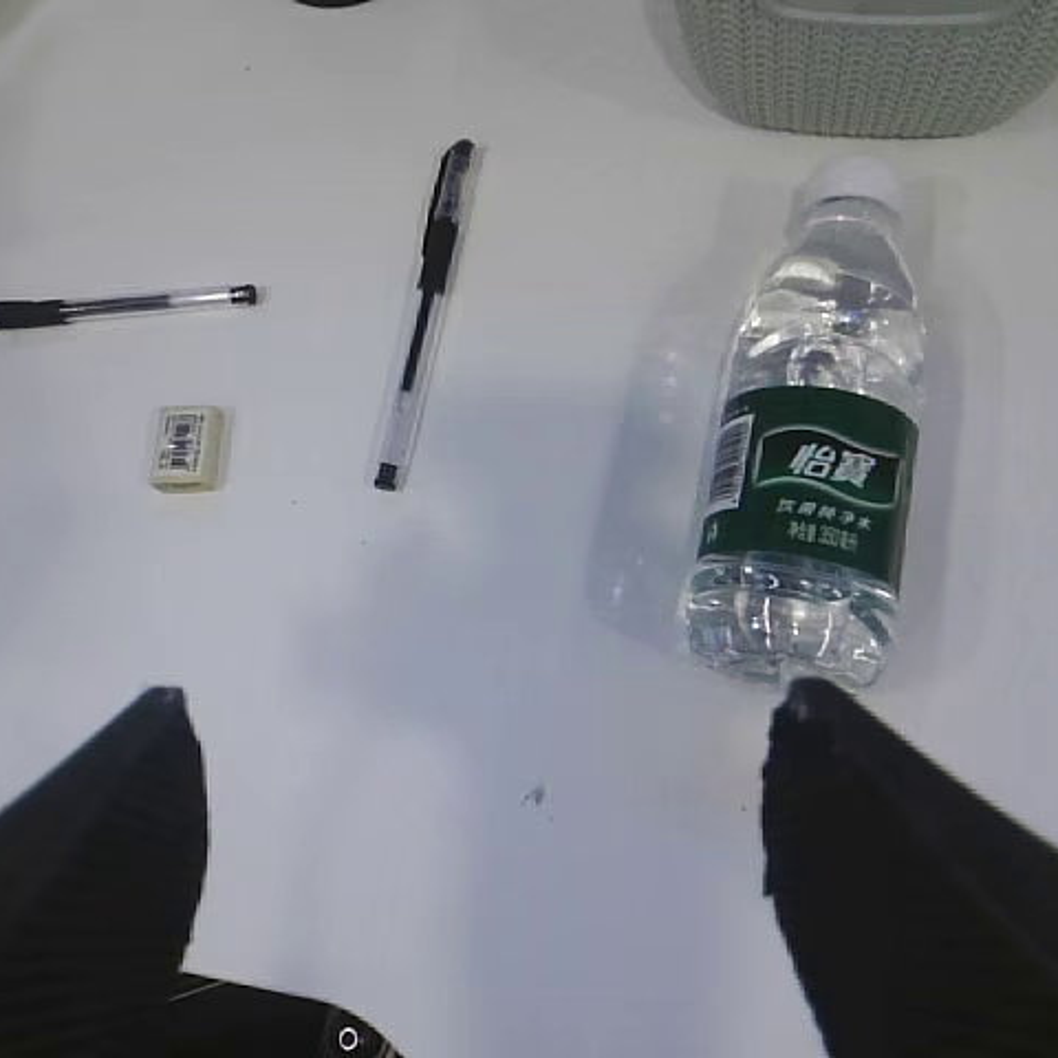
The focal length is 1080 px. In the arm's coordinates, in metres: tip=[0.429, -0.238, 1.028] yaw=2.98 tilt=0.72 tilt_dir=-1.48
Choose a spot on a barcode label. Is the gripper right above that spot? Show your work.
Barcode label: pixel (730, 457)
Spot straight below the gripper: (623, 756)
Error right in the image ≈ 0.040 m
Error up in the image ≈ 0.088 m
Image right, in the arm's axes = (cos(yaw), sin(yaw)) = (cos(2.98), sin(2.98)) = (-0.987, 0.161)
Image up, in the arm's axes = (-sin(yaw), cos(yaw)) = (-0.161, -0.987)
Move = error right · image right + error up · image up = 0.040 · (-0.987, 0.161) + 0.088 · (-0.161, -0.987) = (-0.054, -0.080) m
Target = tip + move = (0.429, -0.238) + (-0.054, -0.080) = (0.375, -0.318) m
Length of the move = √((-0.054)² + (-0.080)²) = 0.097 m
Lined up (within 0.02 m)? 0.097 ≥ 0.02, so no
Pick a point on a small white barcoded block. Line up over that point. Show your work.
Small white barcoded block: pixel (186, 463)
Spot straight below the gripper: (623, 756)
Error right in the image ≈ -0.159 m
Error up in the image ≈ 0.110 m
Image right, in the arm's axes = (cos(yaw), sin(yaw)) = (cos(2.98), sin(2.98)) = (-0.987, 0.161)
Image up, in the arm's axes = (-sin(yaw), cos(yaw)) = (-0.161, -0.987)
Move = error right · image right + error up · image up = -0.159 · (-0.987, 0.161) + 0.110 · (-0.161, -0.987) = (0.139, -0.134) m
Target = tip + move = (0.429, -0.238) + (0.139, -0.134) = (0.568, -0.372) m
Length of the move = √(0.139² + (-0.134)²) = 0.193 m
Lined up to begin with (within 0.02 m)? 0.193 ≥ 0.02, so no
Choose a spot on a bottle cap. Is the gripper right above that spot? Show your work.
Bottle cap: pixel (847, 177)
Spot straight below the gripper: (623, 756)
Error right in the image ≈ 0.084 m
Error up in the image ≈ 0.185 m
Image right, in the arm's axes = (cos(yaw), sin(yaw)) = (cos(2.98), sin(2.98)) = (-0.987, 0.161)
Image up, in the arm's axes = (-sin(yaw), cos(yaw)) = (-0.161, -0.987)
Move = error right · image right + error up · image up = 0.084 · (-0.987, 0.161) + 0.185 · (-0.161, -0.987) = (-0.113, -0.169) m
Target = tip + move = (0.429, -0.238) + (-0.113, -0.169) = (0.316, -0.407) m
Length of the move = √((-0.113)² + (-0.169)²) = 0.203 m
Lined up (within 0.02 m)? 0.203 ≥ 0.02, so no
